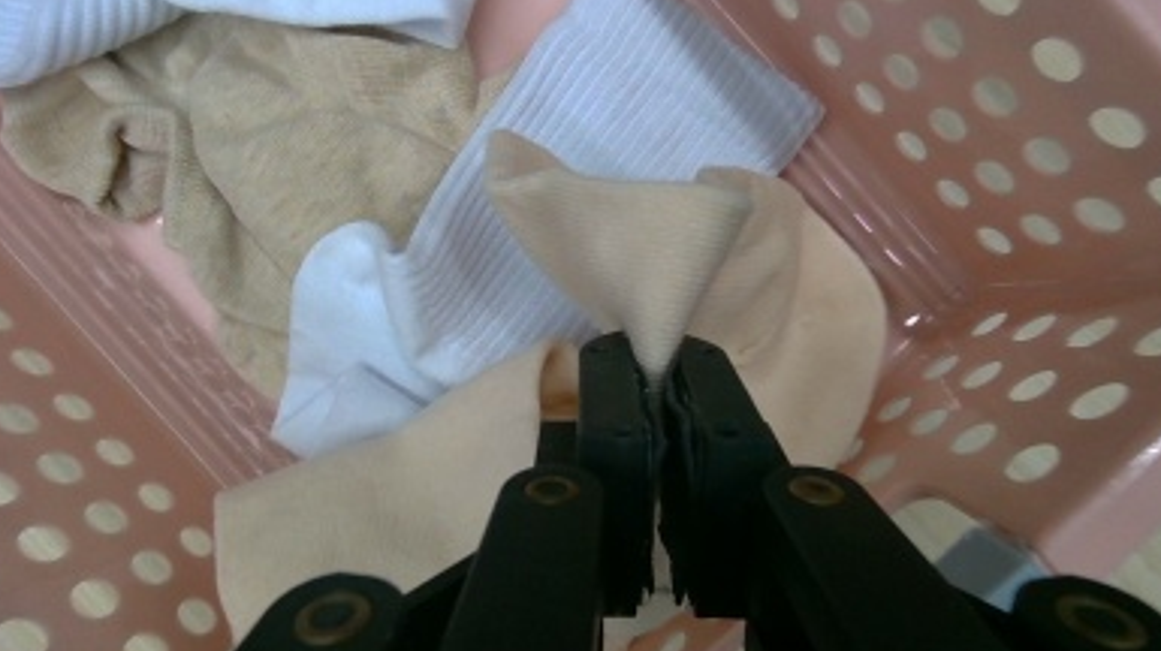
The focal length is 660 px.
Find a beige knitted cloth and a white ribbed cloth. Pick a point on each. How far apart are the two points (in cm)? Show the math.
Beige knitted cloth: pixel (269, 131), depth ≈ 15.6 cm
White ribbed cloth: pixel (637, 94), depth ≈ 16.3 cm
Difference in the image plane ≈ 8.9 cm
Depth difference = 16.3 - 15.6 = 0.7 cm
Straight-line distance = √(difference in the image plane² + depth difference²) = √(8.9² + 0.7²) = 8.9 cm
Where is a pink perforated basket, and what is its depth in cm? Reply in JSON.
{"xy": [1005, 167], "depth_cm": 13.3}
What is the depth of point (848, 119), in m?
0.163
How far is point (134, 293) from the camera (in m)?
0.178
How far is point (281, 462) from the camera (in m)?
0.179
